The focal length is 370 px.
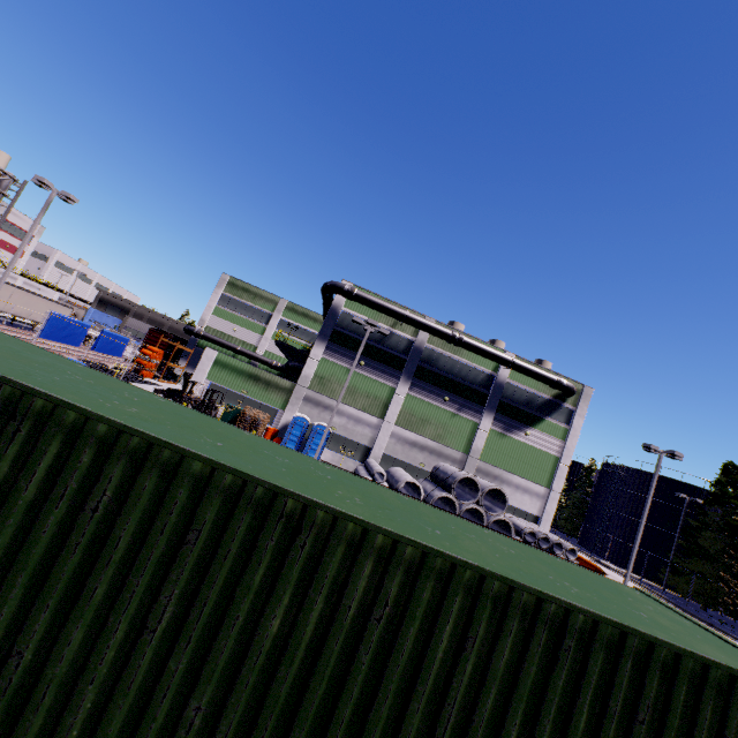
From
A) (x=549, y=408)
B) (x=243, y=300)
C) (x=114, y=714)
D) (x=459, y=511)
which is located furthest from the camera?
(x=243, y=300)

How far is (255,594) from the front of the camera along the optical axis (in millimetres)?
2727

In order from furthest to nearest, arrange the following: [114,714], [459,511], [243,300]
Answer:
[243,300], [459,511], [114,714]

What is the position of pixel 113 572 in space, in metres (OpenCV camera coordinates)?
(-1.84, 1.46, 2.65)

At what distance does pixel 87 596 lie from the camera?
259cm

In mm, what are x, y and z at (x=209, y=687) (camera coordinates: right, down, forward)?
(-1130, 2256, 2611)

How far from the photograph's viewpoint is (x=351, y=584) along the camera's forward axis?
277 centimetres

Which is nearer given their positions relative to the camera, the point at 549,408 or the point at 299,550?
the point at 299,550

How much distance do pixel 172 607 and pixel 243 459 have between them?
3.71 feet

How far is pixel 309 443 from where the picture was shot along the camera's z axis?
28828 mm

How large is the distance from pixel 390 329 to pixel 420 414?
7928mm

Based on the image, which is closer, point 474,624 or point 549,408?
point 474,624

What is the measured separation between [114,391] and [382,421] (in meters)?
28.4

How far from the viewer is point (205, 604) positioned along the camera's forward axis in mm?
2664

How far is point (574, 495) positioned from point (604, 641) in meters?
67.3

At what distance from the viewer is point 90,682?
2.54 meters

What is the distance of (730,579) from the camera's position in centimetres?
3556

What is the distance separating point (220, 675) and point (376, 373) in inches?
1164

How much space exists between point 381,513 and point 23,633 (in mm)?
2649

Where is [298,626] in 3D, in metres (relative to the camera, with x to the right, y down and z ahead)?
(-0.52, 1.89, 2.71)

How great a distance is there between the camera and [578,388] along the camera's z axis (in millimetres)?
33938

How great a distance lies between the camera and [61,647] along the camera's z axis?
2.54m

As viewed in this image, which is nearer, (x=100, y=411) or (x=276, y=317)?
(x=100, y=411)
